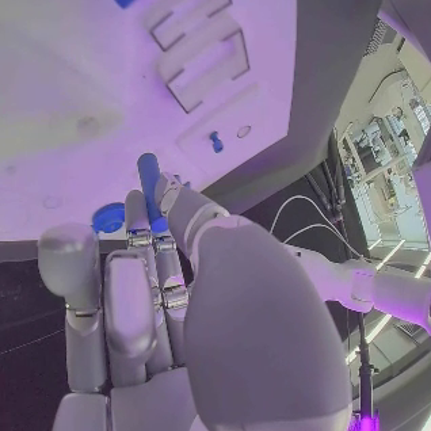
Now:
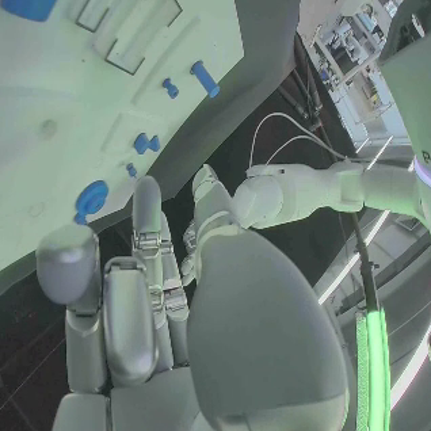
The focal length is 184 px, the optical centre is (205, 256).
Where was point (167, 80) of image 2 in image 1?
[215, 133]
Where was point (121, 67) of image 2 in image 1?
[178, 100]
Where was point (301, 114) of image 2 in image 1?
[324, 204]
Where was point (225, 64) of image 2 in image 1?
[269, 137]
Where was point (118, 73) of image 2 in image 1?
[174, 106]
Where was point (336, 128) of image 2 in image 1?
[354, 224]
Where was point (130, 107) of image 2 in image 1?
[173, 145]
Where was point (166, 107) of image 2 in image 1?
[206, 159]
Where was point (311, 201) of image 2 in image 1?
[323, 294]
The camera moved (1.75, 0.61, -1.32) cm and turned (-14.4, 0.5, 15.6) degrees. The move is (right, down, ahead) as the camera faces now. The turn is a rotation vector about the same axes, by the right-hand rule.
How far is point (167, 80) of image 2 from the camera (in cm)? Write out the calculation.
In image 1: (215, 133)
Lens distortion: too large to triangulate
Estimated depth ≈ 18.4 cm
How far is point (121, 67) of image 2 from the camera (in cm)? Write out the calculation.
In image 1: (178, 100)
Lens distortion: too large to triangulate
Estimated depth ≈ 11.4 cm
